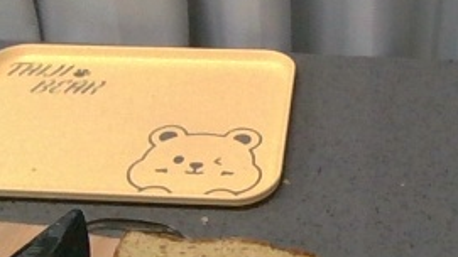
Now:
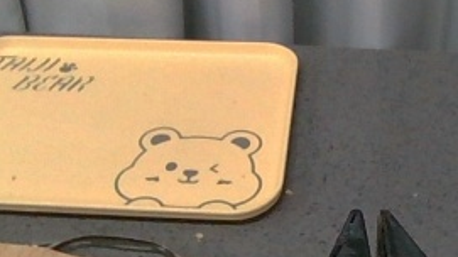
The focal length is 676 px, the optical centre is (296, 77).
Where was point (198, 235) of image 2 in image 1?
[203, 219]
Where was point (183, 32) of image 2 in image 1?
[188, 41]
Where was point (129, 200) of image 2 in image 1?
[140, 188]
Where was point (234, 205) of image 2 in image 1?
[236, 193]
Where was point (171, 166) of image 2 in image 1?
[178, 159]
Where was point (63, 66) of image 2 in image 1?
[77, 72]
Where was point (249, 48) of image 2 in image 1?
[249, 55]
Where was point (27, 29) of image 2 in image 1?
[42, 38]
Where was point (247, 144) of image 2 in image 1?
[248, 140]
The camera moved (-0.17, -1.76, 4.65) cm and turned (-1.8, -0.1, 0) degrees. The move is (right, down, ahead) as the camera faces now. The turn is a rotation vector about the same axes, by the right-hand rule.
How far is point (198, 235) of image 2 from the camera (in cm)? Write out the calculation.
In image 1: (203, 219)
Lens distortion: small
Without the rotation = (203, 219) rotated by (1.8, 0.1, 0) degrees = (205, 197)
Disparity in y = 197 − 235 = -38 px
Pixels from centre = 197 − 77 = 120 px
Depth = (focal length × move down − pixels from centre × move ahead) / disparity = (676 × (-1.76) − 120 × 4.65) / (-38) = (-1189.76 − 558) / (-38) = -1747.76 / (-38) = 46.0 cm
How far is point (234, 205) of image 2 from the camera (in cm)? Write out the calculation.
In image 1: (236, 193)
Lens distortion: small
Without the rotation = (236, 193) rotated by (1.8, 0.1, 0) degrees = (237, 171)
Disparity in y = 171 − 205 = -34 px
Pixels from centre = 171 − 77 = 94 px
Depth = (focal length × move down − pixels from centre × move ahead) / disparity = (676 × (-1.76) − 94 × 4.65) / (-34) = (-1189.76 − 437.1) / (-34) = -1626.86 / (-34) = 47.8 cm
